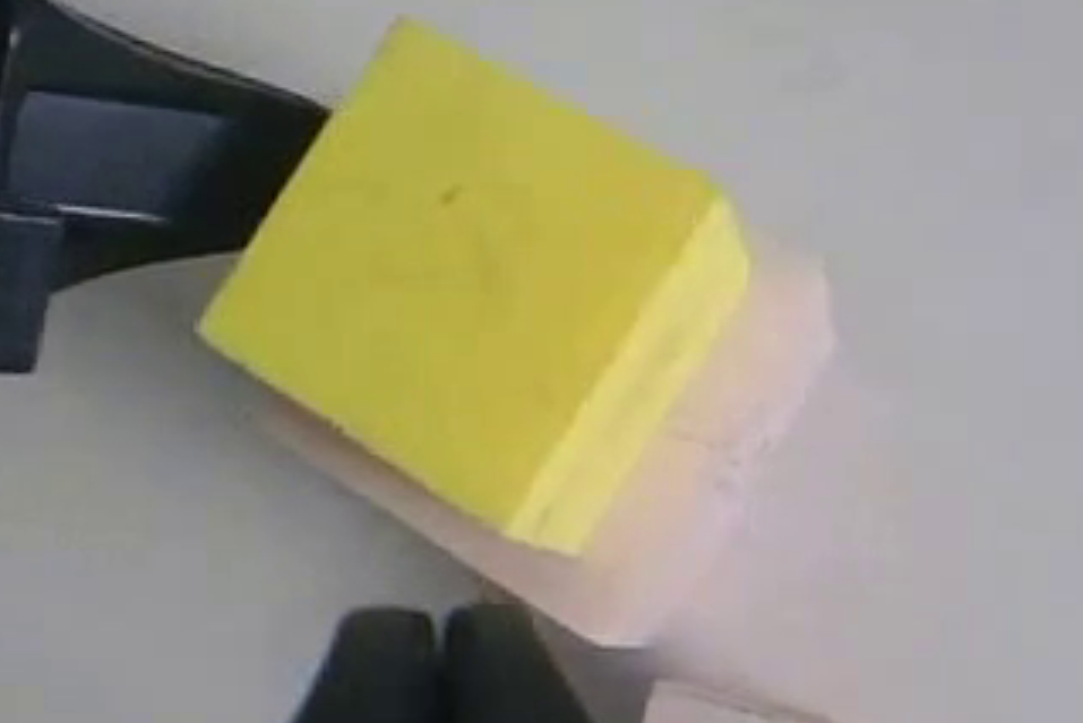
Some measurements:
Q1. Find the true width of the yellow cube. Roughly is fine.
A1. I'd say 7 cm.

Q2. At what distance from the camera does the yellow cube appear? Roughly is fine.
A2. Close to 25 cm.

